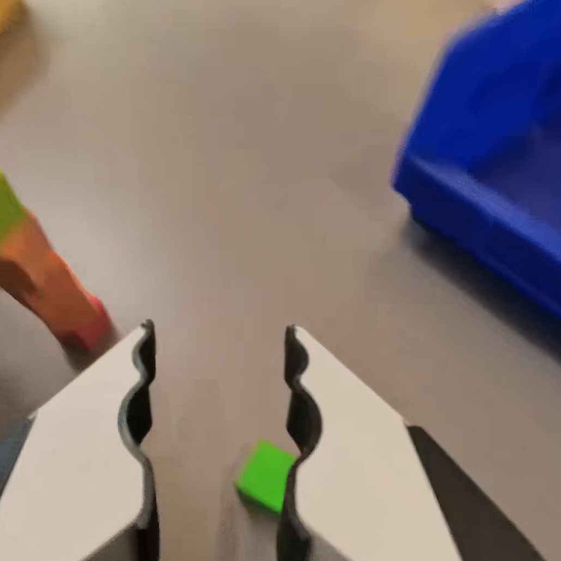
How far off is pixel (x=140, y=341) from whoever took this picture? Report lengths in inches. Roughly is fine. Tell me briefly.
5 inches from the camera.

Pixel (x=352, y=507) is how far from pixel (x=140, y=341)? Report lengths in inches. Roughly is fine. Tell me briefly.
3 inches or so.

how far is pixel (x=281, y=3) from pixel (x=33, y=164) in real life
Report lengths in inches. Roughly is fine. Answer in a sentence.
They're about 11 inches apart.

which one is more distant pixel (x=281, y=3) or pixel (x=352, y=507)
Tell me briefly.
Probably pixel (x=281, y=3).

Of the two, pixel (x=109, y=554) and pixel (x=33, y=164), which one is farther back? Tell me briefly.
Probably pixel (x=33, y=164).

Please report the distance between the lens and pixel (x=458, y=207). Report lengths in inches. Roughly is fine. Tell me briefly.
Maybe 11 inches.

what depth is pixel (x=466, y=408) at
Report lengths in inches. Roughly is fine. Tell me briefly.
10 inches or so.

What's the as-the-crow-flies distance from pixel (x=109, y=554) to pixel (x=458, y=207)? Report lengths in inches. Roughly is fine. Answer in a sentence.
I'd say 10 inches.

